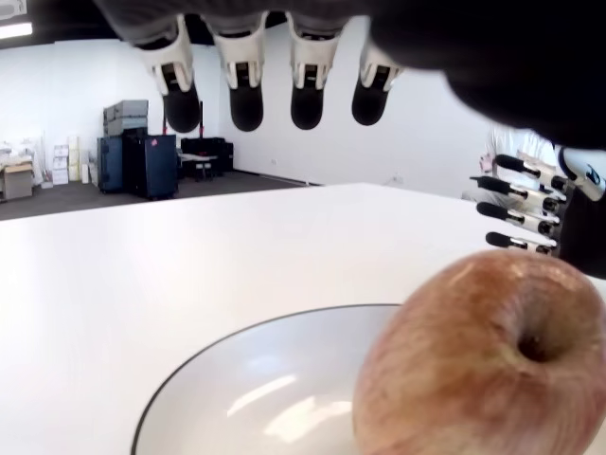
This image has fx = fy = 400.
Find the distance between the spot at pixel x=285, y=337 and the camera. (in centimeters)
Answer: Around 18 cm.
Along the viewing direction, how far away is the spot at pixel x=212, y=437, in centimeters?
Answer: Approximately 13 cm.
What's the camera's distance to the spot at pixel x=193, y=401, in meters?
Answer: Estimated at 0.14 m.
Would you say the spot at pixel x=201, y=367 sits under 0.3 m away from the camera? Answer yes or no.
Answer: yes
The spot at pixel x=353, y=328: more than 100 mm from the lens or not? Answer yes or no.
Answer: yes
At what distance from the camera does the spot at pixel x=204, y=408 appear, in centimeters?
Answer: The spot at pixel x=204, y=408 sits about 14 cm away.
